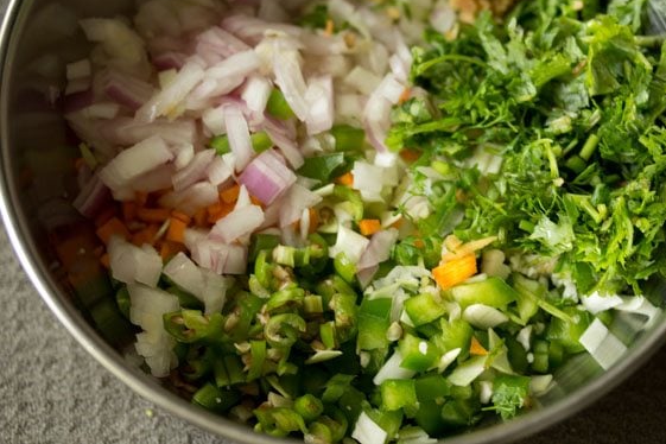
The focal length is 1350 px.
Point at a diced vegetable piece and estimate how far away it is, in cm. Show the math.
Pixel: (484, 293)
Edges: (450, 293), (515, 293)
Size in pixels = 515 − 450 = 65 px
Physical size ≈ 1.6 cm
Depth = focal length × physical size / size in pixels = 1350 × 1.6 / 65 = 33.2 cm
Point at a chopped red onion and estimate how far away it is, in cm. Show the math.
Pixel: (147, 131)
Edges: (99, 131), (197, 132)
Size in pixels = √((197 − 99)² + (132 − 131)²) = 98 px
Physical size ≈ 2.5 cm
Depth = focal length × physical size / size in pixels = 1350 × 2.5 / 98 = 34.4 cm
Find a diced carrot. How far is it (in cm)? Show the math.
Pixel: (455, 271)
Edges: (435, 279), (476, 261)
Size in pixels = √((476 − 435)² + (279 − 261)²) = 45 px
Physical size ≈ 1.1 cm
Depth = focal length × physical size / size in pixels = 1350 × 1.1 / 45 = 33.0 cm
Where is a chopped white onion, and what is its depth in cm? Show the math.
Pixel: (135, 162)
Edges: (102, 181), (167, 146)
Size in pixels = √((167 − 102)² + (181 − 146)²) = 74 px
Physical size ≈ 1.8 cm
Depth = focal length × physical size / size in pixels = 1350 × 1.8 / 74 = 32.8 cm
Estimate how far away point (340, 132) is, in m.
0.35
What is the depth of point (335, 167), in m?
0.34
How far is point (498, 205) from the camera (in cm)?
32.6
